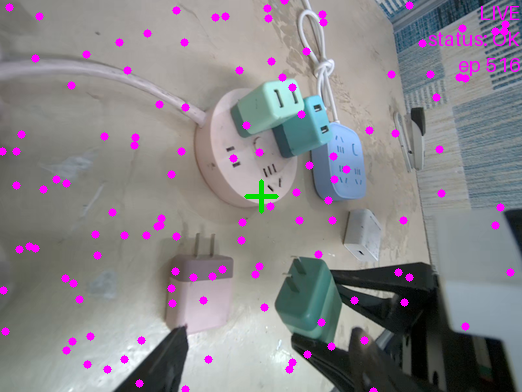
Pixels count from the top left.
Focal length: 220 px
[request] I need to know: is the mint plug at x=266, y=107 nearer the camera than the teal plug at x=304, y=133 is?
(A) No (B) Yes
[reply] (B) Yes
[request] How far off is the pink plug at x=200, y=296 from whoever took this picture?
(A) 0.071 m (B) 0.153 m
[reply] (B) 0.153 m
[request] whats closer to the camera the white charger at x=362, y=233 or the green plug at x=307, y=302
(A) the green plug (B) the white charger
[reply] (A) the green plug
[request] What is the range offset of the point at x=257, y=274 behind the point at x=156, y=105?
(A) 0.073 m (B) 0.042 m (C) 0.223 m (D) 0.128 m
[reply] (B) 0.042 m
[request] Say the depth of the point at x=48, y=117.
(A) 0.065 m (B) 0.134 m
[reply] (B) 0.134 m
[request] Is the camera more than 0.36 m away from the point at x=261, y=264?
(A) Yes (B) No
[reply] (B) No
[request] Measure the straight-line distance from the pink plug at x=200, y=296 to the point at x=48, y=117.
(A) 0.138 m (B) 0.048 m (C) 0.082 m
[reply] (A) 0.138 m
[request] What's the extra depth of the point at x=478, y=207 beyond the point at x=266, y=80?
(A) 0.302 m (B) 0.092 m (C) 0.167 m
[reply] (A) 0.302 m
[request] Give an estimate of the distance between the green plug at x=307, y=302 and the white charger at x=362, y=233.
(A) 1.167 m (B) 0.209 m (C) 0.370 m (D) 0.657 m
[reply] (B) 0.209 m
